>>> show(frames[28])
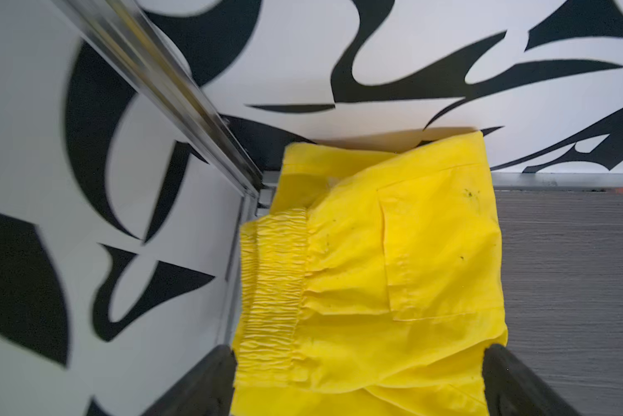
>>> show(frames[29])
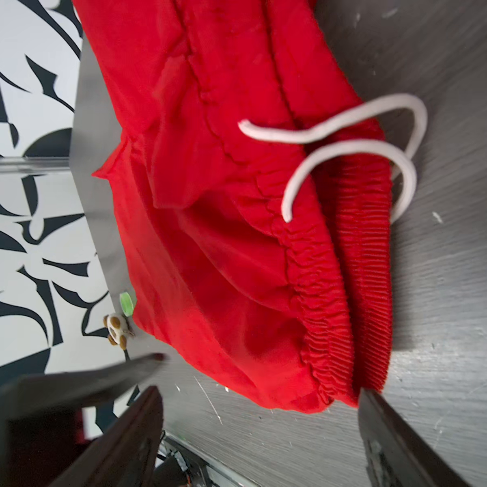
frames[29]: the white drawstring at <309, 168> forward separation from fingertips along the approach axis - 0.08 m
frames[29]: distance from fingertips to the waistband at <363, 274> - 0.09 m
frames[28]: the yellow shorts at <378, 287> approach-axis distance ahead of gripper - 0.17 m
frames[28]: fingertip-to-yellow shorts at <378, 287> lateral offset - right by 0.03 m
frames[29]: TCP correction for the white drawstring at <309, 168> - right by 0.03 m, up by 0.06 m
